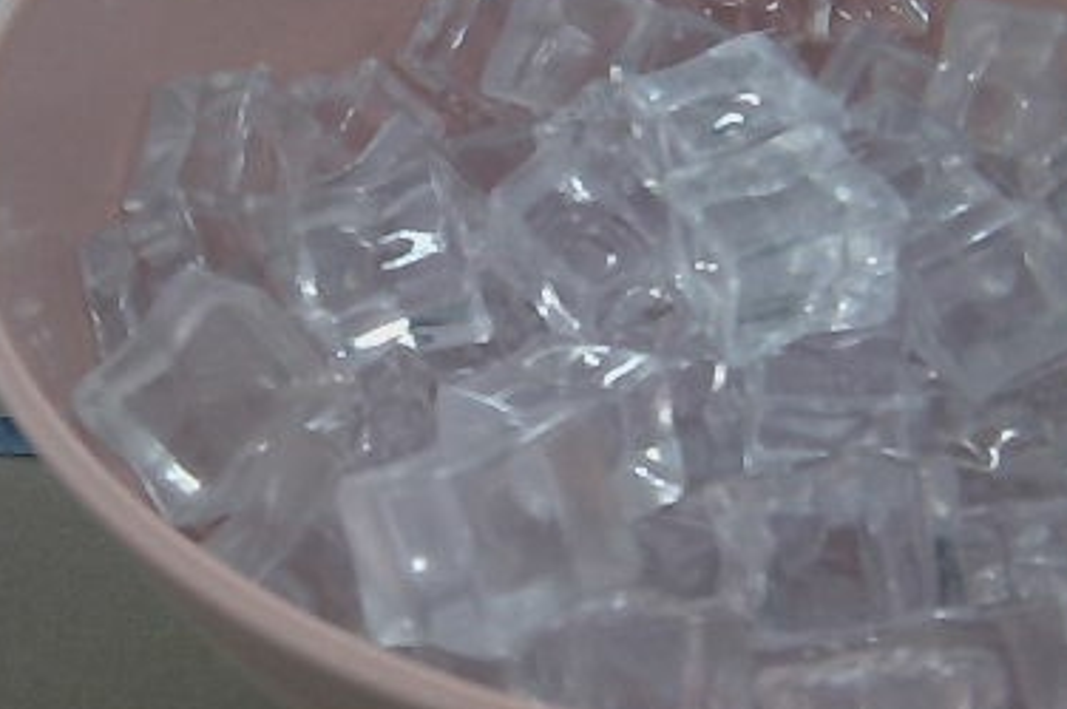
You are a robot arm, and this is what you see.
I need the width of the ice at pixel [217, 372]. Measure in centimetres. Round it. 3
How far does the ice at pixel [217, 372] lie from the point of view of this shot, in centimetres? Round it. 16
